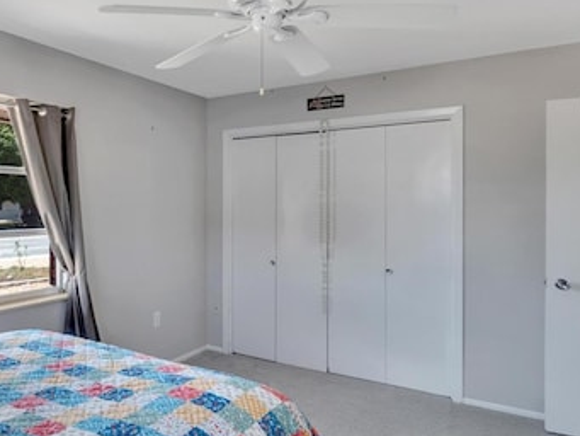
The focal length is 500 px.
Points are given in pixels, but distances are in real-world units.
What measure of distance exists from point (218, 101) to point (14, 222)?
7.42 ft

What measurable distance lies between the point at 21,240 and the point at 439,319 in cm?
293

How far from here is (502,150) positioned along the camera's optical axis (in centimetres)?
366

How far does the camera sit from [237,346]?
4618 millimetres

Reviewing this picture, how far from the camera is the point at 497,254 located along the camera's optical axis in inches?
146

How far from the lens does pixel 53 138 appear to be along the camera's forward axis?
2915 millimetres

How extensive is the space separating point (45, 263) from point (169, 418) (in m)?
2.04

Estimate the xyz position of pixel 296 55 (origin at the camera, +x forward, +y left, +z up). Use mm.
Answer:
(2165, -19, 698)

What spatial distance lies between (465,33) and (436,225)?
1361 millimetres

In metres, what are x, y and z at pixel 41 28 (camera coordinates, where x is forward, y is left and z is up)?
(2.55, 1.38, 1.06)

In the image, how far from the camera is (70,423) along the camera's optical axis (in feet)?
4.76

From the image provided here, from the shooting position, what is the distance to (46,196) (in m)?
2.87

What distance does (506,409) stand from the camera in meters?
3.72

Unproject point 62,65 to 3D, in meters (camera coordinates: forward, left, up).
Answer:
(3.02, 1.48, 1.00)

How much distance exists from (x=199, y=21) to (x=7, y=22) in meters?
1.05

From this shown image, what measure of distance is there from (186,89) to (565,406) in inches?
134

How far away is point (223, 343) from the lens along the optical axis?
4.64 m

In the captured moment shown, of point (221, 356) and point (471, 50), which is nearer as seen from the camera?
point (471, 50)

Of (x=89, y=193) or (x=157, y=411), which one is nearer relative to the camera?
(x=157, y=411)

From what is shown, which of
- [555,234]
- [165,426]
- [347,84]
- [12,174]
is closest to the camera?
[165,426]

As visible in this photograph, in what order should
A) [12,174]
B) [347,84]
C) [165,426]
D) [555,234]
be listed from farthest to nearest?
[347,84] → [555,234] → [12,174] → [165,426]

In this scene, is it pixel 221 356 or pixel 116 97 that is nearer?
pixel 116 97

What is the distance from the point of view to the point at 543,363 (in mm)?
3615
